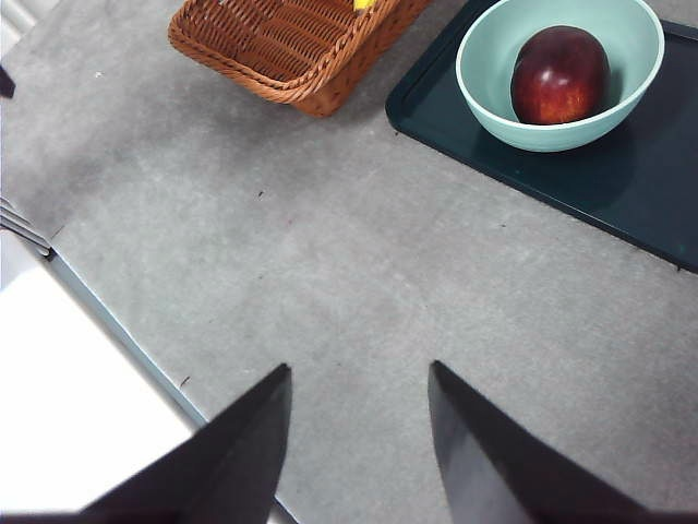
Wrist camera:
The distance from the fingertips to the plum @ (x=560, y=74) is 10.1 in.
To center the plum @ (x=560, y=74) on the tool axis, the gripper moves 4.8 in right and 2.7 in up.
